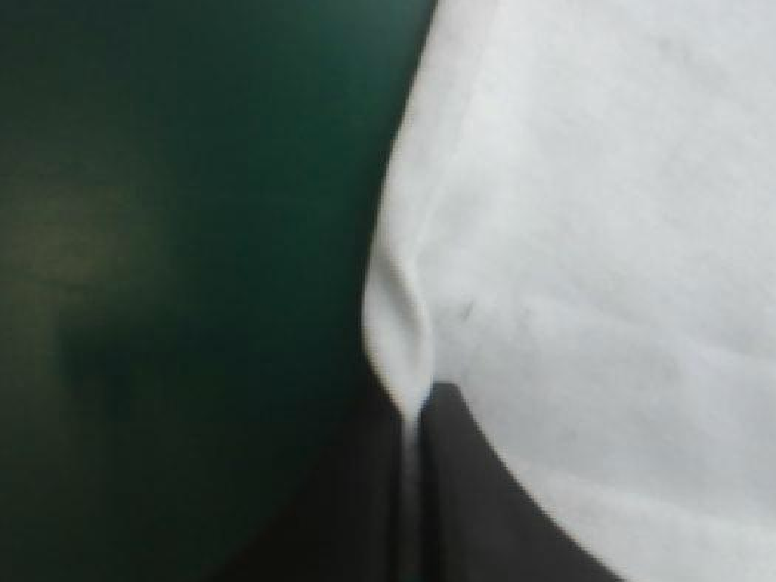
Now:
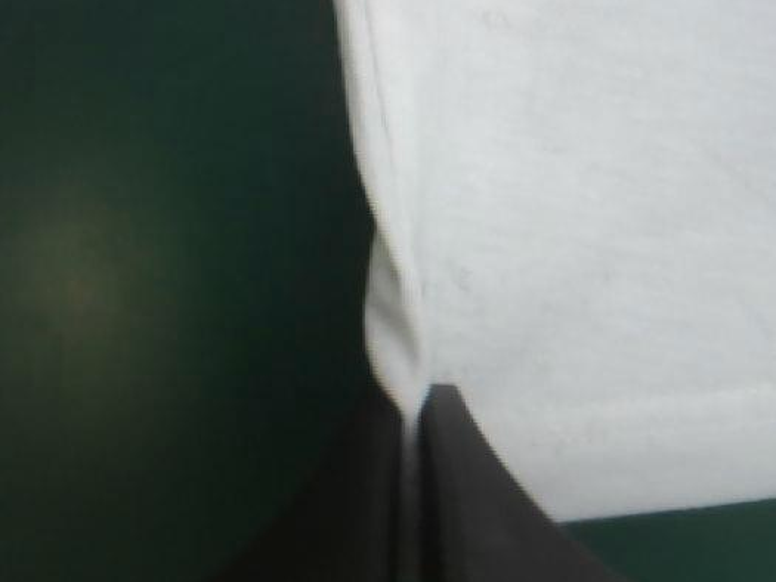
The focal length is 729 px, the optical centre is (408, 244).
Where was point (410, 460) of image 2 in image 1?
on the gripper
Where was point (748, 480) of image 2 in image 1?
out of view
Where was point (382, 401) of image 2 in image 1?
on the gripper
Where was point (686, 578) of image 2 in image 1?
out of view
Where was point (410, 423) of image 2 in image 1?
on the gripper
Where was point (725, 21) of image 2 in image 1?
out of view
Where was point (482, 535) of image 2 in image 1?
on the gripper
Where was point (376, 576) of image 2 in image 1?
on the gripper
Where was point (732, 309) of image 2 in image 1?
out of view
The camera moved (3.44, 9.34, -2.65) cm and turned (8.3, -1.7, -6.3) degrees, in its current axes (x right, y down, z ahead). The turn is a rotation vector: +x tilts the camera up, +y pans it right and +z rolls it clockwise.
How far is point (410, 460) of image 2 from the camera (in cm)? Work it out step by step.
In image 1: it moves with the camera, so can't triangulate
Estimated depth ~ 10.9 cm
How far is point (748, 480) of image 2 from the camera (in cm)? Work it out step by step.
In image 1: out of view, so can't triangulate
Estimated depth ~ 13.9 cm
